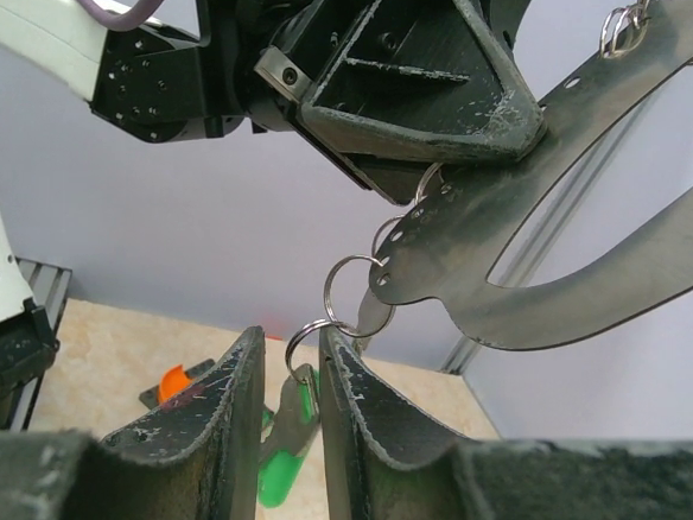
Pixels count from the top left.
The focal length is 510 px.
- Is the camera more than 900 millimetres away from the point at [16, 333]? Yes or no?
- No.
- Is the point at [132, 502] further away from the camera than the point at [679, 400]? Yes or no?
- No.
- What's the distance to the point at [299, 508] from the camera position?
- 571 millimetres.
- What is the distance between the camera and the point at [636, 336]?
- 757 millimetres.
